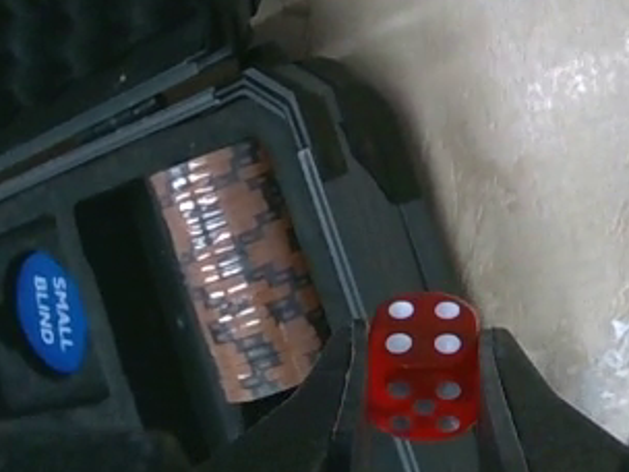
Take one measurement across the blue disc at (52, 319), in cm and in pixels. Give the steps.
Physical size ≈ 4.9 cm
Edge pixels: (33, 252), (68, 374)
Size in pixels = √((68 - 33)² + (374 - 252)²) = 127 px
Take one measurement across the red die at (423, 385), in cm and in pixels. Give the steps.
Physical size ≈ 2.2 cm
Edge pixels: (423, 292), (423, 439)
Size in pixels = 439 - 292 = 147 px
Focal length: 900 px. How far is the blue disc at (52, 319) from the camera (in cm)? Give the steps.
Depth = focal length × physical size / size in pixels = 900 × 4.9 / 127 = 34.7 cm
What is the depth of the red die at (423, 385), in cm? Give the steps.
Depth = focal length × physical size / size in pixels = 900 × 2.2 / 147 = 13.5 cm
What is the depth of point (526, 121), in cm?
26.4
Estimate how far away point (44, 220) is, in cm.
32.8
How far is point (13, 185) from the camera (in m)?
0.317
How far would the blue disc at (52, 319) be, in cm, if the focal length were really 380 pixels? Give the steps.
Depth = focal length × physical size / size in pixels = 380 × 4.9 / 127 = 14.7 cm
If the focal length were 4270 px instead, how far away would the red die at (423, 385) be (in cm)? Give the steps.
Depth = focal length × physical size / size in pixels = 4270 × 2.2 / 147 = 63.9 cm
